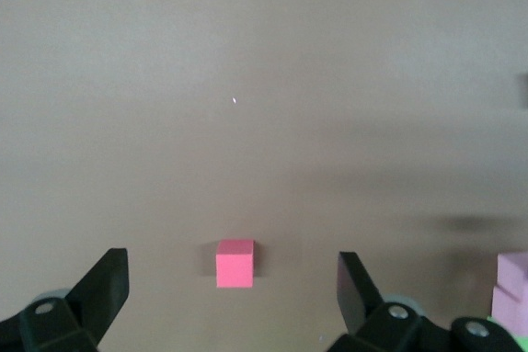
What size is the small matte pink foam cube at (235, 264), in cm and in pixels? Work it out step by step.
True size ≈ 8.0 cm
Edge pixels: (235, 239), (235, 287)
Size in the image = 287 - 239 = 48 px
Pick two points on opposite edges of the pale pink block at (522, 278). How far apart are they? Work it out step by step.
True size ≈ 8.7 cm
Edge pixels: (522, 252), (522, 301)
Size in the image = 301 - 252 = 49 px
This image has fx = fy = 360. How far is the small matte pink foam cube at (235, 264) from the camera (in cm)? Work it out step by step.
Distance = focal length × true size / size in the image = 360 × 8.0 / 48 = 60.0 cm
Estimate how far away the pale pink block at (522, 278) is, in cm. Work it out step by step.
Distance = focal length × true size / size in the image = 360 × 8.7 / 49 = 63.9 cm
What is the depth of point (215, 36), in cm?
59.5
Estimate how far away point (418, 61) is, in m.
0.60
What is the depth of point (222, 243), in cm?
64.0
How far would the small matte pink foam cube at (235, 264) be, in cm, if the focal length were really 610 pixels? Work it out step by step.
Distance = focal length × true size / size in the image = 610 × 8.0 / 48 = 101.7 cm
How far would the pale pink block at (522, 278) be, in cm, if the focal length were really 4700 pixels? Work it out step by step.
Distance = focal length × true size / size in the image = 4700 × 8.7 / 49 = 834.5 cm
